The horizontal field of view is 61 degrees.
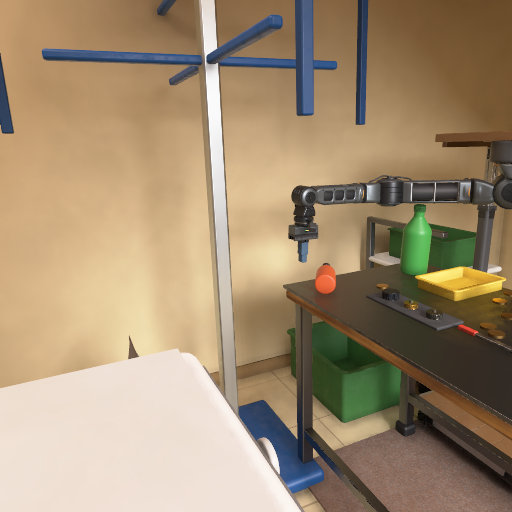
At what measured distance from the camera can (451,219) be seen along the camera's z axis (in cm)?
288.3

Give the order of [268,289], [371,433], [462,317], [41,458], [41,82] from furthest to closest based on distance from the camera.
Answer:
[268,289] → [371,433] → [41,82] → [462,317] → [41,458]

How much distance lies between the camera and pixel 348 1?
2.238 m

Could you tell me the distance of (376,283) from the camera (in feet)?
5.091

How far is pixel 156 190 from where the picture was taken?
2044 millimetres

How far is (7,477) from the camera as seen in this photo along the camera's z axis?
1.188 ft

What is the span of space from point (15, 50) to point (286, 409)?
77.87 inches

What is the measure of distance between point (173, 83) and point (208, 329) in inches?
48.39

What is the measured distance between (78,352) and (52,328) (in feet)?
0.562

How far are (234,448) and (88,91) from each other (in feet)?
6.000

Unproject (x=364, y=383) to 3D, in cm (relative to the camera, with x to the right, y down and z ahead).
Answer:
(51.0, 60.0, 203.2)

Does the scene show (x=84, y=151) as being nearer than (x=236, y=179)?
Yes

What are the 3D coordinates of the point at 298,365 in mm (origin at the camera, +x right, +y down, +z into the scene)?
(159, 410, 1620)

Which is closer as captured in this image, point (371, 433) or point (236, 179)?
point (371, 433)

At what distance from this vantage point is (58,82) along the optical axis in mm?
1785

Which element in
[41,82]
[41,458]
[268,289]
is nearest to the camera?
[41,458]

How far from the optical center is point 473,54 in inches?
104.50

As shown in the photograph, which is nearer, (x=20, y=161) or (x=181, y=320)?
(x=20, y=161)

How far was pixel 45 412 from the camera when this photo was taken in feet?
1.477

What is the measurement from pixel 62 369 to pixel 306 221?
1393mm

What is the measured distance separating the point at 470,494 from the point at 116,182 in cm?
190.6

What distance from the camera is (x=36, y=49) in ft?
5.673

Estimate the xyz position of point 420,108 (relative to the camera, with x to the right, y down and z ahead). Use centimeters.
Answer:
(98.1, -88.0, 257.7)
